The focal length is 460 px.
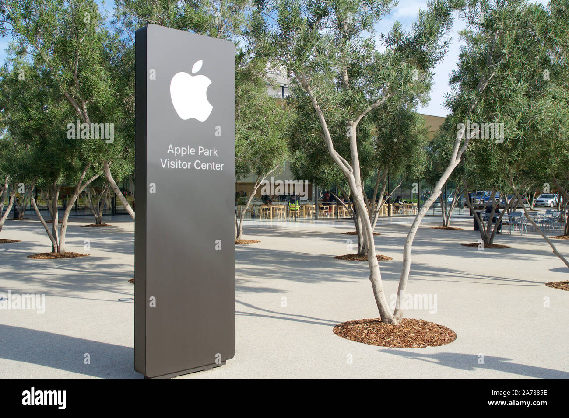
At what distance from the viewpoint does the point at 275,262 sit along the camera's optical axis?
40.0 ft

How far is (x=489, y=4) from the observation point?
6180 millimetres

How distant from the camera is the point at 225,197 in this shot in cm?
462

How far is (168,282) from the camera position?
4.26m

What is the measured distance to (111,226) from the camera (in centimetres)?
2369

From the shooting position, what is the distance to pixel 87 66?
8.39 meters

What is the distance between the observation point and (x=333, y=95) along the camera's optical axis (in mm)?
6203

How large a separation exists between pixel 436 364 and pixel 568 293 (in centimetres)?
508

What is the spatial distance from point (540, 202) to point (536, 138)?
45.7 metres

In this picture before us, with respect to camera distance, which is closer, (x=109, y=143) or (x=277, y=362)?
(x=277, y=362)

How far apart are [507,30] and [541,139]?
7.41 feet

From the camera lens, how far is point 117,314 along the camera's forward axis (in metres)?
6.75

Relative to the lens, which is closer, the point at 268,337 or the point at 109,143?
the point at 268,337

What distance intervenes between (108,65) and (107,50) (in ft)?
1.22

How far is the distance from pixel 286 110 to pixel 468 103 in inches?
292

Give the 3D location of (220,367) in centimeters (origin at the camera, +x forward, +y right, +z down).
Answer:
(465, -65, 161)

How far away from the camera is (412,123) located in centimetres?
1134

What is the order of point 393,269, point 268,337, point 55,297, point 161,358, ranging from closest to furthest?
point 161,358 → point 268,337 → point 55,297 → point 393,269

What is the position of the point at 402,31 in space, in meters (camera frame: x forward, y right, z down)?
(6.29, 1.62, -2.44)

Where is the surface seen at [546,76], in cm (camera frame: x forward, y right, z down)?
(672, 383, -195)

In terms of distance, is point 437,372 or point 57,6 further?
point 57,6

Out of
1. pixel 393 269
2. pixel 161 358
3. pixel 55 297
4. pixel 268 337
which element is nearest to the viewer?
pixel 161 358

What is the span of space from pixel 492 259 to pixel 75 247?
12.8 m
